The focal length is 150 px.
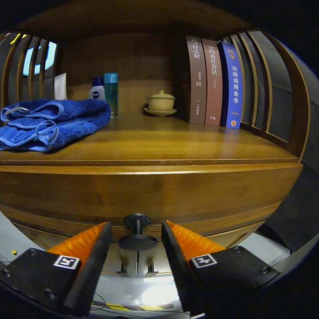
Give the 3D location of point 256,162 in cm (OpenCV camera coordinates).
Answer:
(11.3, 0.3, 14.0)

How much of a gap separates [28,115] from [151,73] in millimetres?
369

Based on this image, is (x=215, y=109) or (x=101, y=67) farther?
(x=101, y=67)

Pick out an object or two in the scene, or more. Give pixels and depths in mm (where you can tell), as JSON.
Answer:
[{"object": "blue towel", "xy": [49, 124], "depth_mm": 129}, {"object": "lidded cup", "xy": [160, 102], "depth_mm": 336}, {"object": "countertop", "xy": [159, 144], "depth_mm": 163}, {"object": "drawer knob", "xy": [136, 239]}]

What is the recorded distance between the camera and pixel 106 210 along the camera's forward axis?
12.2 centimetres

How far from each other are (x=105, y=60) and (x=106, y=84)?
145mm

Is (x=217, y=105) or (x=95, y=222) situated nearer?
(x=95, y=222)

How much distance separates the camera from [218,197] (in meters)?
0.13

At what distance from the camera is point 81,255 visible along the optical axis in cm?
6.6

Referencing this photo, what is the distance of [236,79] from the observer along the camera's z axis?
24.1 centimetres

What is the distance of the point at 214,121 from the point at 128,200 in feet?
0.93

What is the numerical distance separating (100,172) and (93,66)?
1.446 ft

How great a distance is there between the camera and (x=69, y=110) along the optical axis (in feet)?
0.50

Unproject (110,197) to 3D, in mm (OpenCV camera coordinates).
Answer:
(-42, 37, 116)

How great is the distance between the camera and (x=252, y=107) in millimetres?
267

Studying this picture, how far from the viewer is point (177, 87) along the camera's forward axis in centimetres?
39.7

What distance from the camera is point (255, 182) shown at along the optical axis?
0.442 ft

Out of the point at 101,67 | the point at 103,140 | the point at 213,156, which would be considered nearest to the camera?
the point at 213,156
